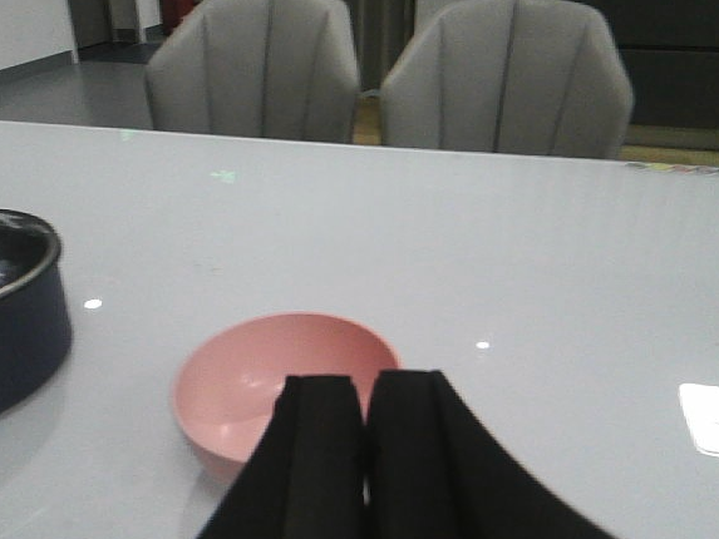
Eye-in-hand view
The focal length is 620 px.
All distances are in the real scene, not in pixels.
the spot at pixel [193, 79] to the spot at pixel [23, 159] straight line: 55.3 cm
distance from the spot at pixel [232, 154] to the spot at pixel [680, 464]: 68.5 cm
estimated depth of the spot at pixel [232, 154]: 88.4 cm
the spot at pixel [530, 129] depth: 124.4 cm
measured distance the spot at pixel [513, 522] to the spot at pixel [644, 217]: 69.9 cm
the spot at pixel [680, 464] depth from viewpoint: 39.3 cm
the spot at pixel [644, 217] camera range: 70.2 cm
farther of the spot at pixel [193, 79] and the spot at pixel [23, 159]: the spot at pixel [193, 79]
